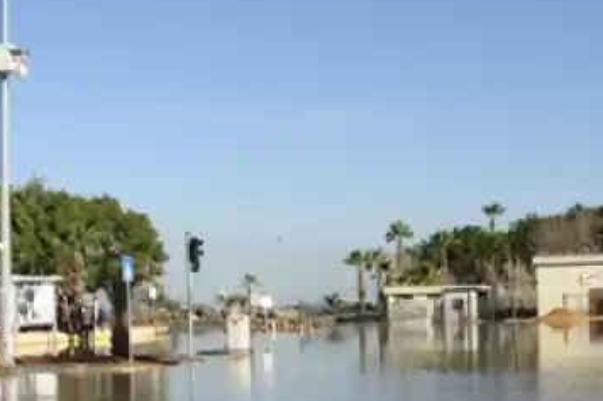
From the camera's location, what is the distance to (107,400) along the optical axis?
23084 mm

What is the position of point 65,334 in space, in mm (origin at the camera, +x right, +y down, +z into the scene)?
(-9770, 5565, 50792)

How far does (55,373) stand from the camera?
3151cm

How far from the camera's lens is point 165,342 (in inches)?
2233

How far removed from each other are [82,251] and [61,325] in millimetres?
21576

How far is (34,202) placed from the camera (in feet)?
253

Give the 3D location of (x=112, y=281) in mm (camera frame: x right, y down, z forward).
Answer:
(-5844, 2540, 38073)

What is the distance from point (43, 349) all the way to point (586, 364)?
847 inches

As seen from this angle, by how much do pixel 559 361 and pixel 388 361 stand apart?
5.24m

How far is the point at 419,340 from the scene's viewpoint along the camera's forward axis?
51462mm

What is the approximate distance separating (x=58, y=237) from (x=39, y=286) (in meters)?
24.8

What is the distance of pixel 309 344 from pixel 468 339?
6.95 meters

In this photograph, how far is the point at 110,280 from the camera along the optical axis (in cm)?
3966

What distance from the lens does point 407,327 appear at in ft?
243

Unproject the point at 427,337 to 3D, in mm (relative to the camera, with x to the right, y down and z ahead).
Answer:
(5807, 6313, 55535)

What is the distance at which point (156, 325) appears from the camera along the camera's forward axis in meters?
73.3

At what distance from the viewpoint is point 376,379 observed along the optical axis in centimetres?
2749
